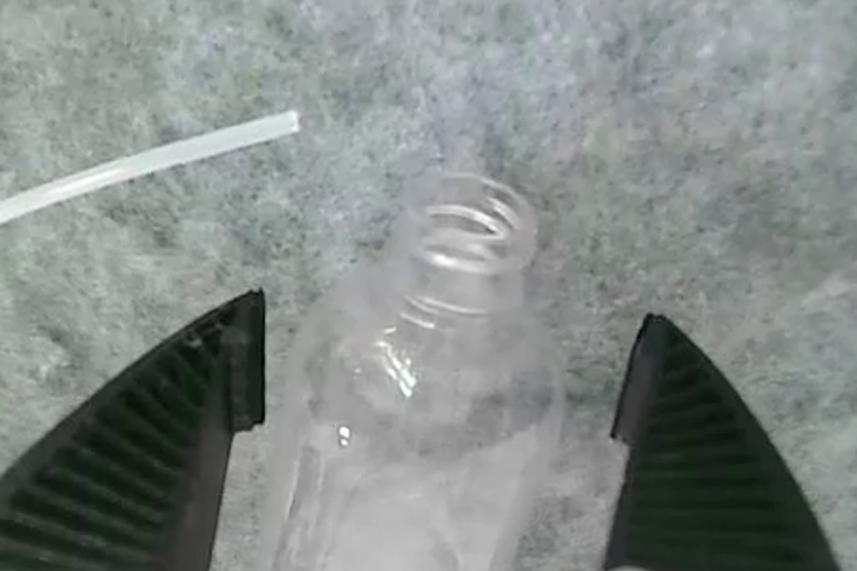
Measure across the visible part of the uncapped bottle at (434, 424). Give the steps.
Physical size ≈ 5.0 cm
Edges: (290, 386), (551, 455)
Apparent size = √((551 − 290)² + (455 − 386)²) = 270 px
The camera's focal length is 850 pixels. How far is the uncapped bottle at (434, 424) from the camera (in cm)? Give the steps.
Distance = focal length × physical size / apparent size = 850 × 5.0 / 270 = 15.7 cm
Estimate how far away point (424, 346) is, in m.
0.15
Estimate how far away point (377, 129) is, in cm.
13.5
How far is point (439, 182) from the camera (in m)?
0.14
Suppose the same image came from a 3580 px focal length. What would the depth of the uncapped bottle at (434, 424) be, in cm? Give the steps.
Distance = focal length × physical size / apparent size = 3580 × 5.0 / 270 = 66.3 cm
